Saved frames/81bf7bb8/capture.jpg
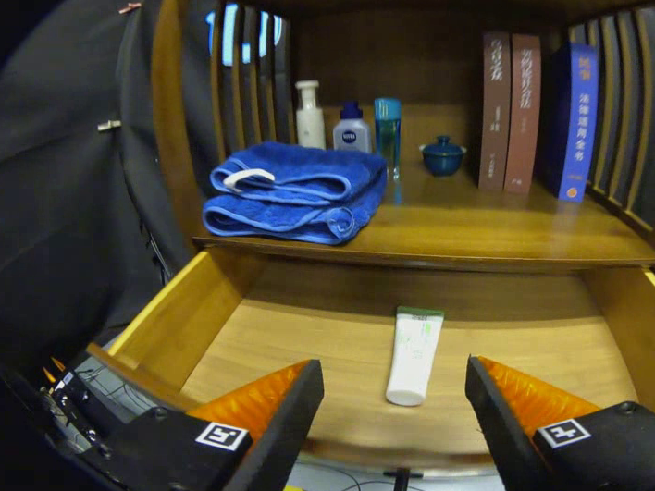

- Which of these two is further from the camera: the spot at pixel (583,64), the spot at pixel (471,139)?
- That would be the spot at pixel (471,139).
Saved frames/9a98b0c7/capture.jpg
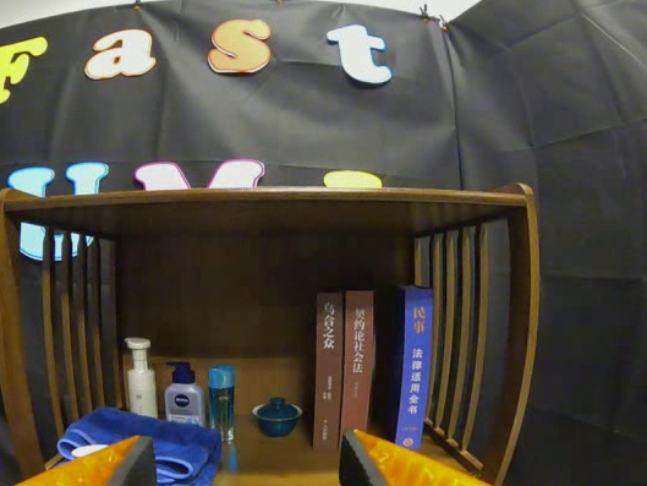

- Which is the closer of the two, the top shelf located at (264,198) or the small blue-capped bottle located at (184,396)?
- The top shelf, by the look of it.
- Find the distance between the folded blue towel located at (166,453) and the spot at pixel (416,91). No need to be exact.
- Roughly 135 centimetres.
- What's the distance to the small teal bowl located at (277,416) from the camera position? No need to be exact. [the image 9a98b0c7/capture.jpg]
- Somewhere near 54 centimetres.
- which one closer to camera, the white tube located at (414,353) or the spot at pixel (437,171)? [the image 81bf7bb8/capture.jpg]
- The closer one is the white tube located at (414,353).
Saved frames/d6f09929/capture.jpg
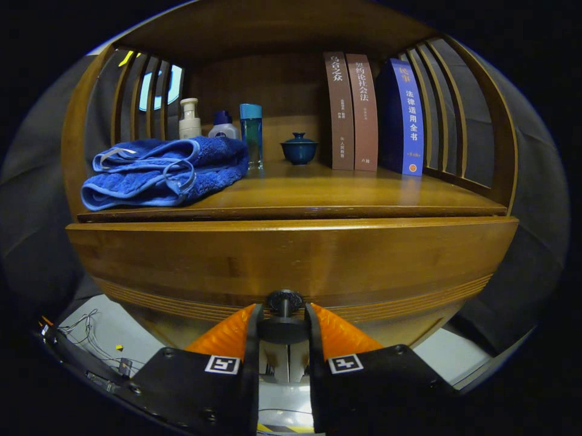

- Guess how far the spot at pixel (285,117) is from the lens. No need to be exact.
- Estimated at 41 centimetres.
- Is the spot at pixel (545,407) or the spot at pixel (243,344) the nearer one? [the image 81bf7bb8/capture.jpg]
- The spot at pixel (545,407) is closest.
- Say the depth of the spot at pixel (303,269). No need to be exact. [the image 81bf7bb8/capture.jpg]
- Looks like 45 centimetres.
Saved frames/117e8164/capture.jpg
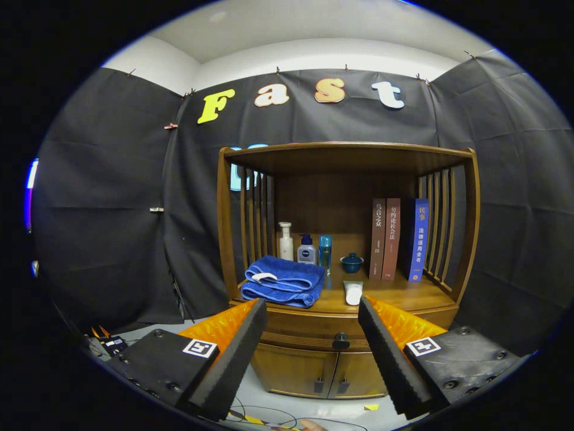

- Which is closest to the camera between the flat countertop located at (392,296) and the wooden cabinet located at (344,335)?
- Looks like the wooden cabinet.
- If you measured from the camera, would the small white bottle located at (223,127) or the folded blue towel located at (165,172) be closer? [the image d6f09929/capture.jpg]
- The folded blue towel sits closer.
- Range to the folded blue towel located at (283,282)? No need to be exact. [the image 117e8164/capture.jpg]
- Depth: 42 centimetres.
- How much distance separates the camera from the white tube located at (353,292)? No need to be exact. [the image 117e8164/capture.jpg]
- The depth is 38 centimetres.
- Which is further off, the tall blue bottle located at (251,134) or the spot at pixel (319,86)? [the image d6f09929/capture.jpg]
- The spot at pixel (319,86) is the farther one.
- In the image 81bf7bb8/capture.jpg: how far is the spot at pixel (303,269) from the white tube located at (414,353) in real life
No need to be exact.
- Approximately 23 centimetres.
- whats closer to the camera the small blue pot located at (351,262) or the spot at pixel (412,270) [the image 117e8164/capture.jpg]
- Going with the spot at pixel (412,270).
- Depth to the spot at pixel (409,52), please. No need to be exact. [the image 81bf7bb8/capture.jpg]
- The depth is 43 centimetres.
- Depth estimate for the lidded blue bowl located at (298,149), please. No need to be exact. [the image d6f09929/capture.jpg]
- The depth is 33 centimetres.
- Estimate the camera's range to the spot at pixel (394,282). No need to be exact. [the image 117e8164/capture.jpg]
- Close to 46 centimetres.
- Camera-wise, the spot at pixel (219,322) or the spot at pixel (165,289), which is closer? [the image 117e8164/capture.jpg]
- Closer: the spot at pixel (219,322)
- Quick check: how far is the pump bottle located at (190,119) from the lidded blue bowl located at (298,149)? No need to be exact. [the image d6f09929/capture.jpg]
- Looks like 22 centimetres.
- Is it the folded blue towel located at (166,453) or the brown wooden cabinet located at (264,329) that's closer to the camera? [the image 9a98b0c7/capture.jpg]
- The folded blue towel is the nearer one.
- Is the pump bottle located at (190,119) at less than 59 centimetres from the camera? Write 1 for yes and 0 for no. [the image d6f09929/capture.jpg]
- 1
